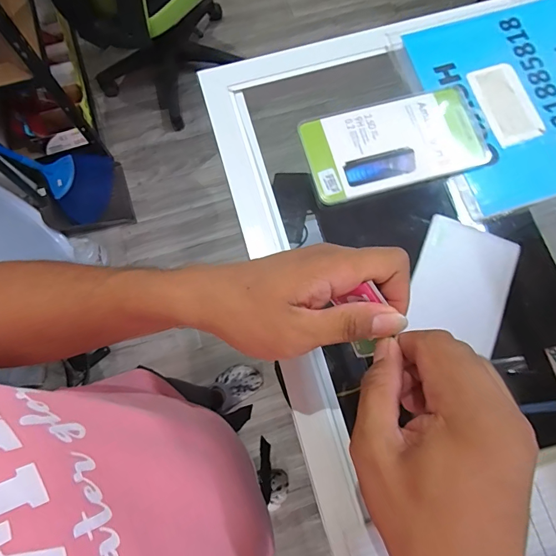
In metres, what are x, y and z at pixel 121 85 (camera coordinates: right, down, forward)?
(-0.641, -0.791, 1.570)

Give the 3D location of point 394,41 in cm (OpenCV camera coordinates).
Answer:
(12.0, -24.4, 39.5)

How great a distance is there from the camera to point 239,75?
1.269 ft

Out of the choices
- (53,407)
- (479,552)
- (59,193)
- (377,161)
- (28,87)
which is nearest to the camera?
(479,552)

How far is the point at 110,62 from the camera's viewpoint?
1.524 metres

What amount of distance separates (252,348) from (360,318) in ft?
0.220

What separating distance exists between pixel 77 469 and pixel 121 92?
172.5 cm

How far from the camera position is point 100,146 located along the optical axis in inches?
55.43

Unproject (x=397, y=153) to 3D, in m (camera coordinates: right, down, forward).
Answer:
(0.113, -0.118, 0.362)

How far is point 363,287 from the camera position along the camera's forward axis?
23.2cm

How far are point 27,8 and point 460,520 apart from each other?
1638mm

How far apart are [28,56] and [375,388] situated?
4.032ft

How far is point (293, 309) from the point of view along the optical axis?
0.221 meters

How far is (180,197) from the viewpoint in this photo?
4.872 feet

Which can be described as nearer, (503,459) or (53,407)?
(503,459)

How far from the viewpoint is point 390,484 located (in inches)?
7.22

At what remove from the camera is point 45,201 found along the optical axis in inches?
54.76

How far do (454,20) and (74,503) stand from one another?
0.519 meters

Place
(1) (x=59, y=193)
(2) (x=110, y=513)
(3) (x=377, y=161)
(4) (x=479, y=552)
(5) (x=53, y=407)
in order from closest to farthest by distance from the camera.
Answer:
(4) (x=479, y=552) → (2) (x=110, y=513) → (5) (x=53, y=407) → (3) (x=377, y=161) → (1) (x=59, y=193)

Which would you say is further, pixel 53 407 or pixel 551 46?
pixel 551 46

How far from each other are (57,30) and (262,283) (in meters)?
1.714

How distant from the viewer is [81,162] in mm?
1391

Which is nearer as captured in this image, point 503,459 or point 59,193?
point 503,459
